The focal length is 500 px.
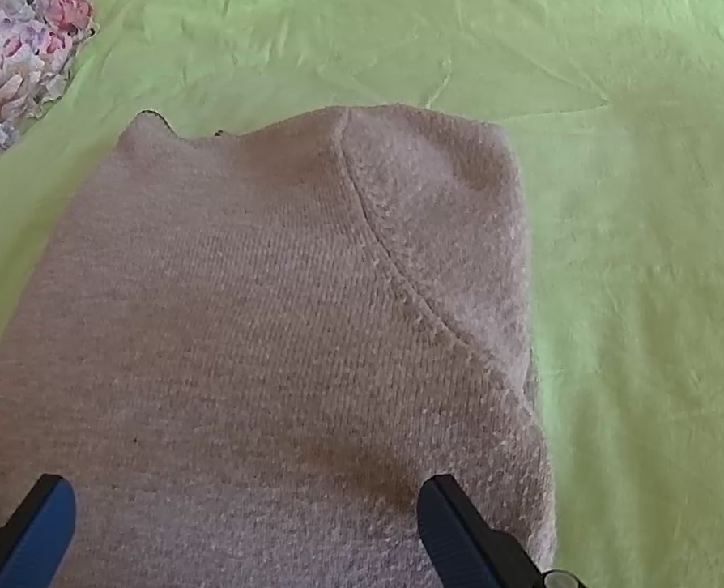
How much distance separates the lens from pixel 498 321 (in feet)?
0.543

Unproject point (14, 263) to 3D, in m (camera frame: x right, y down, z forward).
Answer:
(-0.243, -0.028, 0.293)

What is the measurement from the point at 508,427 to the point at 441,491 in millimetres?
33

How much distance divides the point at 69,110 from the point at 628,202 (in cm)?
52.9

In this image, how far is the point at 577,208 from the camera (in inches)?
10.45

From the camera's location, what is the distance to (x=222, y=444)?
0.138 metres

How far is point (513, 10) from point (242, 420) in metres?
0.413

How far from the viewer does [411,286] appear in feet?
0.564

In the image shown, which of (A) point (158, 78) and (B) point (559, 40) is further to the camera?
(A) point (158, 78)

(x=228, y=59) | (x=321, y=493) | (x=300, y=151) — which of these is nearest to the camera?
(x=321, y=493)

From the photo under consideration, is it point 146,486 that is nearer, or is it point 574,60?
point 146,486

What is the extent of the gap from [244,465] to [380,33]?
1.282ft

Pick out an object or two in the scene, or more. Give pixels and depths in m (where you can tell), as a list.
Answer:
- folded grey sweater (273, 396): 0.144 m
- green sheet (694, 297)

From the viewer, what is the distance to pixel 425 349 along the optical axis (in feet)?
0.492

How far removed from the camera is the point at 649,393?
187mm

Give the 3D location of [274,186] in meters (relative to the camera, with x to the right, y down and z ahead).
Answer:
(-0.039, -0.050, 0.226)

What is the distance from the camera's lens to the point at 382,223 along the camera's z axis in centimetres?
19.2

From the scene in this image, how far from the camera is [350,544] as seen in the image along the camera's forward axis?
12.3 cm
